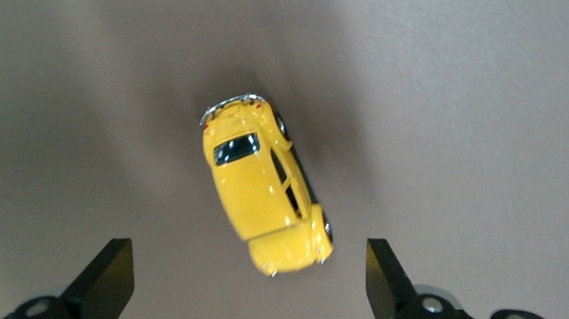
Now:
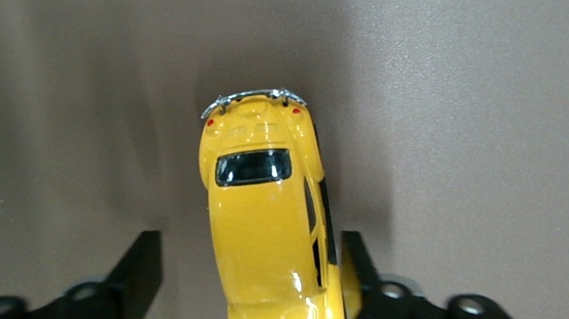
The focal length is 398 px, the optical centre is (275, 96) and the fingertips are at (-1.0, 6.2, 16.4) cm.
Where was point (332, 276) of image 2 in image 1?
[314, 209]
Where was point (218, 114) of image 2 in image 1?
[210, 119]
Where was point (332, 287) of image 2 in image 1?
[315, 216]
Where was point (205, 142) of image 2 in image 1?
[205, 141]
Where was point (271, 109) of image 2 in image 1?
[243, 109]
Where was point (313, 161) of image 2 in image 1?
[276, 136]
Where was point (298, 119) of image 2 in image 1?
[260, 111]
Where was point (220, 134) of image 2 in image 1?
[213, 132]
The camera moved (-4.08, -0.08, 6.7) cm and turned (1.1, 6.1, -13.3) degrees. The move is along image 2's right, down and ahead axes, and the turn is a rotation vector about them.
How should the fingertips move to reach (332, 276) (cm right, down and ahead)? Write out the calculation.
Match in image 1: (314, 209)
Lens distortion: small
Without the rotation = (314, 209) rotated by (-1.1, -6.1, 13.3) degrees = (244, 218)
Parallax in x = 244 - 332 = -88 px
Pixels from centre = 244 - 275 = -31 px
Depth = (focal length · move right - pixels from centre · move ahead) / parallax = (398 · (-4.08) - (-31) · 6.7) / (-88) = (-1623.84 - (-207.7)) / (-88) = -1416.14 / (-88) = 16.1 cm
Right of the camera = (x - centre x) · depth / focal length = (332 - 275) · 16.1 / 398 = 2.3 cm
Down from the camera = (y - centre y) · depth / focal length = (276 - 96) · 16.1 / 398 = 7.3 cm
From the fingertips = (right, down, depth) - fingertips = (2.3, 7.3, 16.1) - (-1.0, 6.2, 16.4) = (3.3, 1.1, -0.3) cm
Would the fingertips close on that exact spot? maybe
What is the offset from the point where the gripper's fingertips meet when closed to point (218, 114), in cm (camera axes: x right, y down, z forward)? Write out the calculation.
Match in image 1: (210, 119)
Lens distortion: small
Without the rotation = (210, 119) rotated by (-1.1, -6.1, 13.3) degrees = (161, 106)
Parallax in x = 161 - 218 = -57 px
Pixels from centre = 161 - 275 = -114 px
Depth = (focal length · move right - pixels from centre · move ahead) / parallax = (398 · (-4.08) - (-114) · 6.7) / (-57) = (-1623.84 - (-763.8)) / (-57) = -860.04 / (-57) = 15.1 cm
Right of the camera = (x - centre x) · depth / focal length = (218 - 275) · 15.1 / 398 = -2.2 cm
Down from the camera = (y - centre y) · depth / focal length = (114 - 96) · 15.1 / 398 = 0.7 cm
From the fingertips = (right, down, depth) - fingertips = (-2.2, 0.7, 15.1) - (-1.0, 6.2, 16.4) = (-1.2, -5.5, -1.3) cm
Would the fingertips close on that exact spot? no
